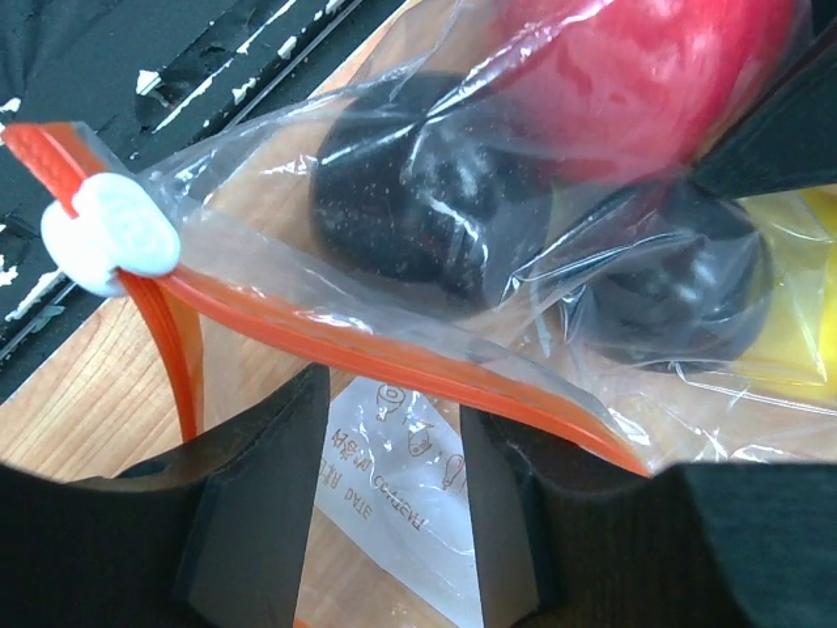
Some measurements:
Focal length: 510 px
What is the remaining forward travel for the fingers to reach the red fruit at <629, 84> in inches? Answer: 2.1
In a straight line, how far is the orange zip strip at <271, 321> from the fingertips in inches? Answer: 2.4
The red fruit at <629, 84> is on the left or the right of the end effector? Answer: right
